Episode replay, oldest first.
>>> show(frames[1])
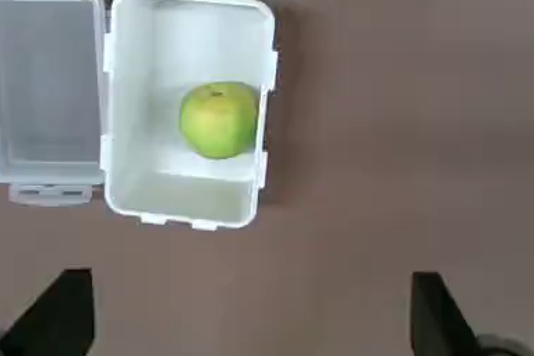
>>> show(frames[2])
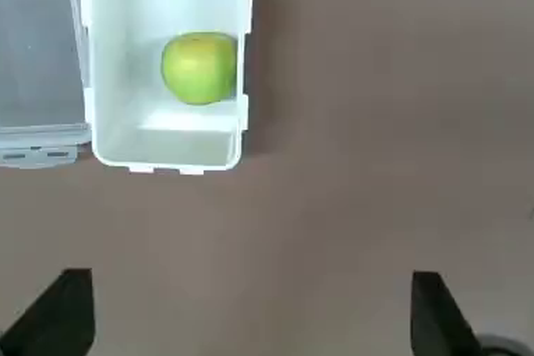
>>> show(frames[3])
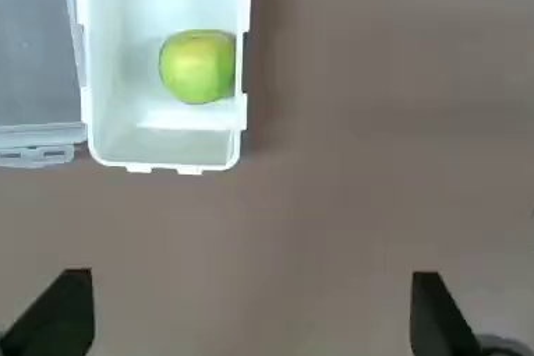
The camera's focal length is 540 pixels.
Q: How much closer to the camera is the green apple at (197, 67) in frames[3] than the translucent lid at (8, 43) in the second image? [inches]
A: 4.3 inches
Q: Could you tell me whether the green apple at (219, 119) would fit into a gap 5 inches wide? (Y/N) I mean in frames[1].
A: Y
